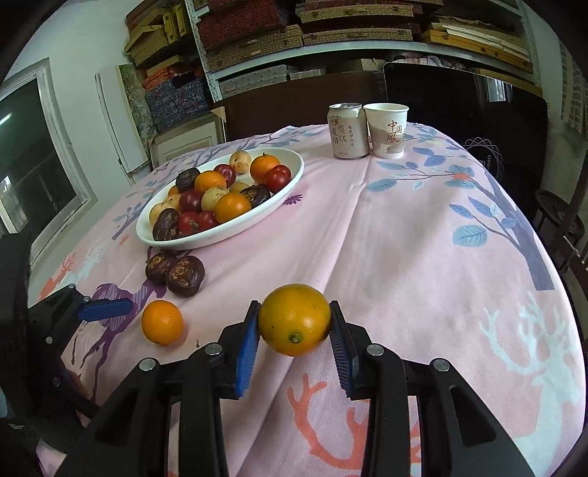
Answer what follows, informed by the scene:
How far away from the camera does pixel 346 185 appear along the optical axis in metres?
0.277

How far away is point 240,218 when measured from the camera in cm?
20.6

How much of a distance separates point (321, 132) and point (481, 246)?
17.00 inches

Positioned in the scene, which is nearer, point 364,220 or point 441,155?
point 364,220

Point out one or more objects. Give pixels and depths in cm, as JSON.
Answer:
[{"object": "yellow-orange citrus fruit", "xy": [294, 324], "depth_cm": 9.4}, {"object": "pink tablecloth", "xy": [422, 235], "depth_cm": 17.4}, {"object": "drink can", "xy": [347, 131], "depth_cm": 30.8}, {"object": "white plate", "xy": [235, 230], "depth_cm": 22.2}, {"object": "paper cup", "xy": [386, 130], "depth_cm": 28.2}]

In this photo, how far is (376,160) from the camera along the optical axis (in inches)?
12.34

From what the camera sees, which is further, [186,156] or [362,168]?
[186,156]

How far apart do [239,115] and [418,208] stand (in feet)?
3.842

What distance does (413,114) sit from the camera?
0.765 m

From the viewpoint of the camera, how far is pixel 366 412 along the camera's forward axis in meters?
0.098

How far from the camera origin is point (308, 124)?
1.006 metres

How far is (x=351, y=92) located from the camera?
851 millimetres

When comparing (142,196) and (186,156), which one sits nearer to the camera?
(142,196)

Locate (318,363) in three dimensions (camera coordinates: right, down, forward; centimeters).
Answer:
(1.4, 6.9, 12.5)

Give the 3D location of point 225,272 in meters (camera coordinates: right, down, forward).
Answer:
(-0.066, 0.021, 0.207)

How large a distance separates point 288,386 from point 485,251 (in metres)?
0.187

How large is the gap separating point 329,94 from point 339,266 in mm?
1041

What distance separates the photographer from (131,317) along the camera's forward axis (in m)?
0.186
